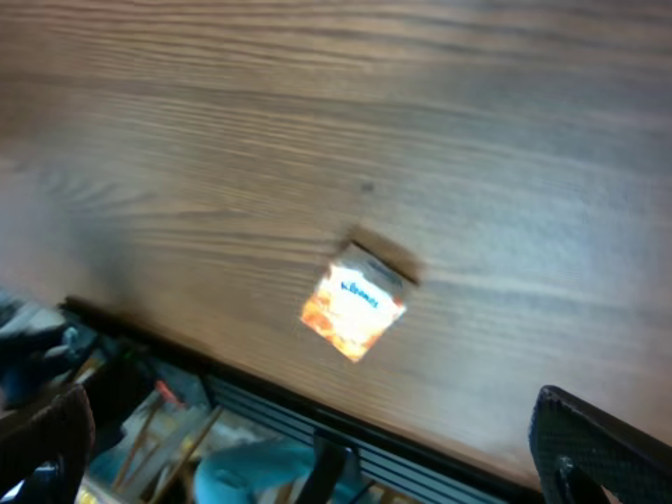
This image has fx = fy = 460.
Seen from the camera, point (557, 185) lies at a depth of 22 centimetres.
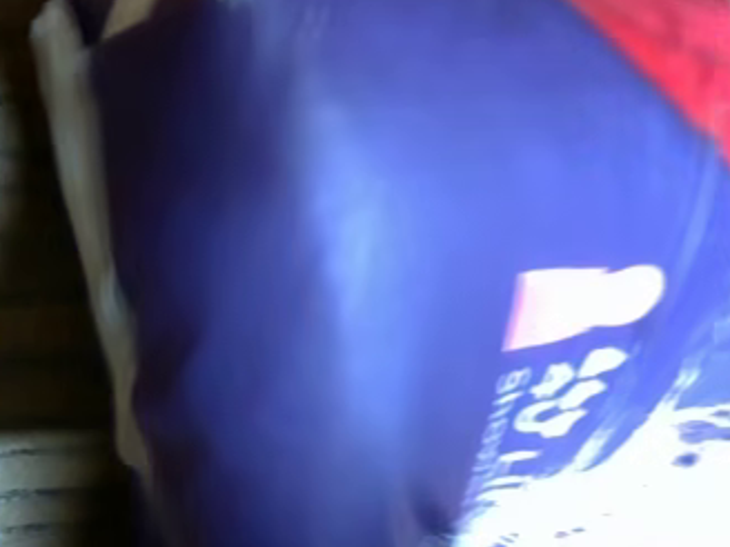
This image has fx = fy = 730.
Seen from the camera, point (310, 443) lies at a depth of 5 centimetres.
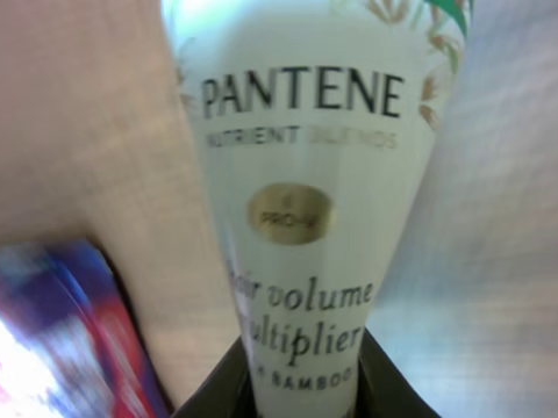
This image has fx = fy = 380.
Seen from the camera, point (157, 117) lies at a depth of 16 centimetres.
